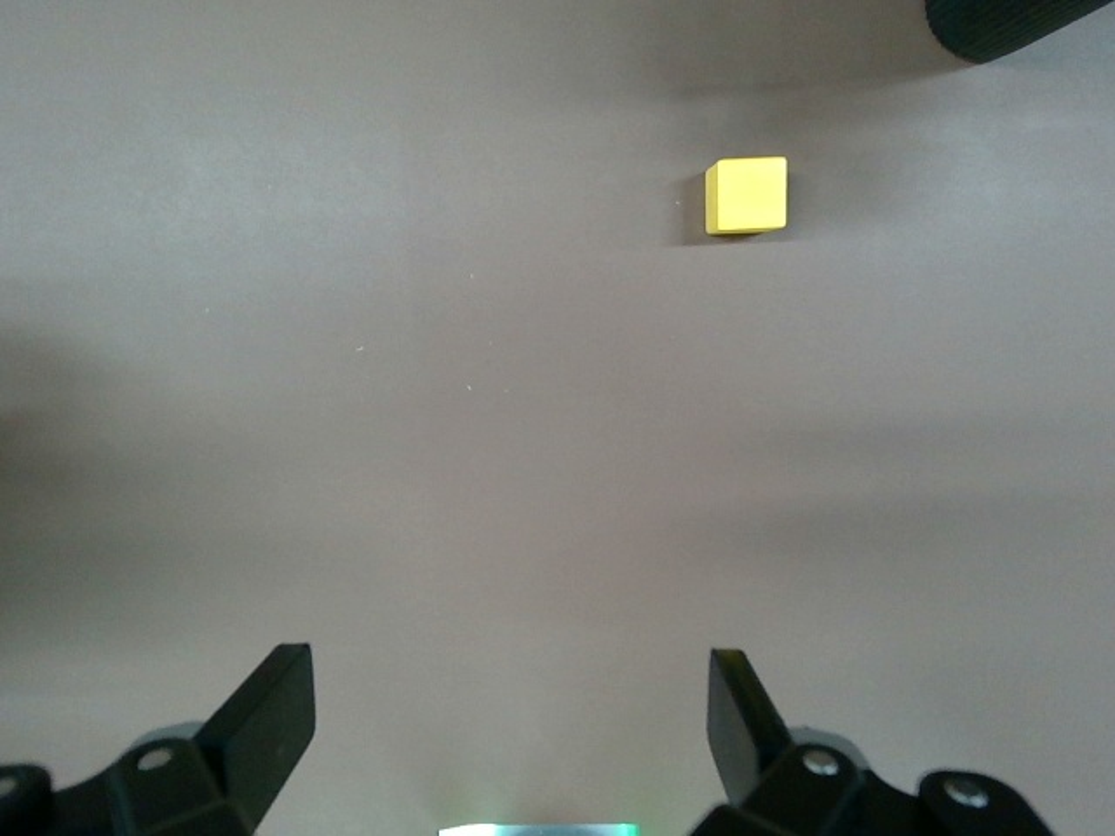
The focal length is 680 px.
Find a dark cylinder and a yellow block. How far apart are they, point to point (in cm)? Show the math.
Dark cylinder: pixel (978, 30), depth ≈ 46.7 cm
Yellow block: pixel (744, 190), depth ≈ 48.4 cm
Difference in the image plane ≈ 19.2 cm
Depth difference = 48.4 - 46.7 = 1.7 cm
Distance = √(difference in the image plane² + depth difference²) = √(19.2² + 1.7²) = 19.3 cm
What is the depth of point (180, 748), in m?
0.116
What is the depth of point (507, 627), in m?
0.610
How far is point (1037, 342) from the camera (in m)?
0.552
